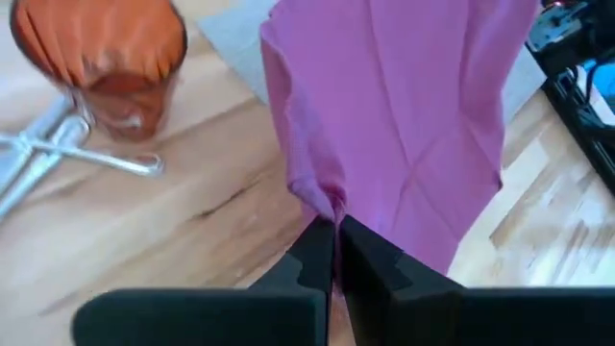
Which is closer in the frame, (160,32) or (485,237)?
(160,32)

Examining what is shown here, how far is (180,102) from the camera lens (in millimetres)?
307

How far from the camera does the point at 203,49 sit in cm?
33.0

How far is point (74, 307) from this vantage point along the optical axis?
0.236 meters

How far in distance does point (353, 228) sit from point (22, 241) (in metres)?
0.273

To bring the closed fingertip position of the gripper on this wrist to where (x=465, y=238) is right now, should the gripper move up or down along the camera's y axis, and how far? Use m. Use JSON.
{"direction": "down", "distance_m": 0.064}

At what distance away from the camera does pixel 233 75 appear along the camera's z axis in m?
0.337

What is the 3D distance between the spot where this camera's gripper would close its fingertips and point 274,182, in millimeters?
220

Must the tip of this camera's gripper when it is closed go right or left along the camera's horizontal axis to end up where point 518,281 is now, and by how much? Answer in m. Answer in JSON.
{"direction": "right", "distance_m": 0.277}

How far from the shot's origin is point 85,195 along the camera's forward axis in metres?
0.256

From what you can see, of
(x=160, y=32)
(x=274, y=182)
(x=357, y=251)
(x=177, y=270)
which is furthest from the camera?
(x=274, y=182)

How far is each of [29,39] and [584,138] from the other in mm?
767

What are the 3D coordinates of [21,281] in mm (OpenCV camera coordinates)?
(-213, 78, 228)

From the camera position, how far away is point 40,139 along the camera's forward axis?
0.819 ft

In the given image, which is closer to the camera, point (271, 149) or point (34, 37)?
point (34, 37)

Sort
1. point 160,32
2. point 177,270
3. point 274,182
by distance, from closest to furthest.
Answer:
point 160,32
point 177,270
point 274,182

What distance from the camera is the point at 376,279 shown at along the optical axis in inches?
2.57

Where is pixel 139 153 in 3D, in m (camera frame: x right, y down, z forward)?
(-0.154, -0.020, 0.280)

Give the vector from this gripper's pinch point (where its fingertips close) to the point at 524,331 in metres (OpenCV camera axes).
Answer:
(0.015, -0.001, -0.074)

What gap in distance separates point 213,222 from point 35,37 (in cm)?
18.1

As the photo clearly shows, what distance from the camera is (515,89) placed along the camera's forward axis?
501 millimetres

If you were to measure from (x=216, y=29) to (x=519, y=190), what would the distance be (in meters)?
0.482

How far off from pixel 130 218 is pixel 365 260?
0.838 ft

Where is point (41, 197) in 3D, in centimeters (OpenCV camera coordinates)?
(-21.3, 1.7, 24.5)

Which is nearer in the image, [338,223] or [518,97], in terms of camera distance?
[338,223]

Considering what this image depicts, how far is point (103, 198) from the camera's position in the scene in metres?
0.261

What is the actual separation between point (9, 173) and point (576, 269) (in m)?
0.705
